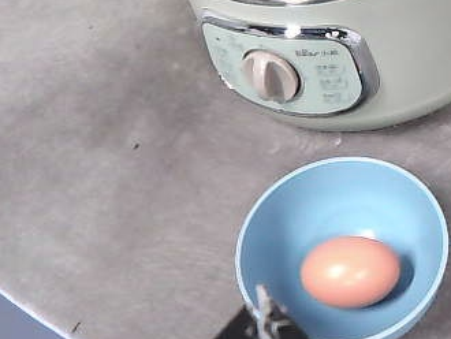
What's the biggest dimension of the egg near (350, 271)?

roughly 58 mm

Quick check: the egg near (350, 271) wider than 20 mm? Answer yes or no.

yes

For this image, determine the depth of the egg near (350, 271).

roughly 347 mm

